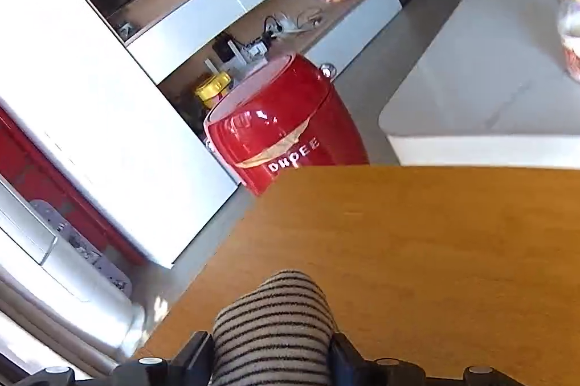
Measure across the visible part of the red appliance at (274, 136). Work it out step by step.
Physical span ≈ 23.6 cm
Edge pixels: (228, 163), (340, 99)
Apparent span = √((340 − 228)² + (163 − 99)²) = 129 px
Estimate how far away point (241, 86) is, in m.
0.845
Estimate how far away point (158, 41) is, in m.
1.513
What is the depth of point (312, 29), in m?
2.069
